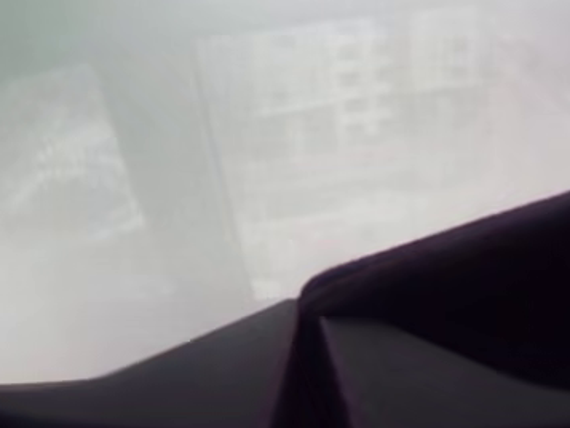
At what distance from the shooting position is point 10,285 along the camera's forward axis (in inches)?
20.75

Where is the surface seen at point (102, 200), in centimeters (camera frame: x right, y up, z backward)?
(-16.2, 1.0, -47.4)

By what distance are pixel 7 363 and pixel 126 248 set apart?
0.26 m

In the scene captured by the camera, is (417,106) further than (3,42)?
Yes

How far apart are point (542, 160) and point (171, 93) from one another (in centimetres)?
34.3

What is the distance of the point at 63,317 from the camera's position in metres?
0.56

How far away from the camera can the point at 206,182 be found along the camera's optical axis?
18.58 inches

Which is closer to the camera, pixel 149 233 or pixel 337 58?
pixel 337 58

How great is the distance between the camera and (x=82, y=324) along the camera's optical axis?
0.56 m

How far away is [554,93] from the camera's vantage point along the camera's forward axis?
0.44 metres

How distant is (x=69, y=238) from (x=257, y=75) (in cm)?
24.1

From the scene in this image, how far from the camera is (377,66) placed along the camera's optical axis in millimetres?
415

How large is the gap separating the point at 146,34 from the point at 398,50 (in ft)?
0.63

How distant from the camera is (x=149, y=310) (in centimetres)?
55.6

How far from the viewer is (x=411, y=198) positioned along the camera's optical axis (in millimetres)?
496

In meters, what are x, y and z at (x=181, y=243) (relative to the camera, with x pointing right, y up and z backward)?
(-0.097, -0.028, -0.509)

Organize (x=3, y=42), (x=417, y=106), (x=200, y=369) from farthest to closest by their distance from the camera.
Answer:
(x=417, y=106) > (x=3, y=42) > (x=200, y=369)
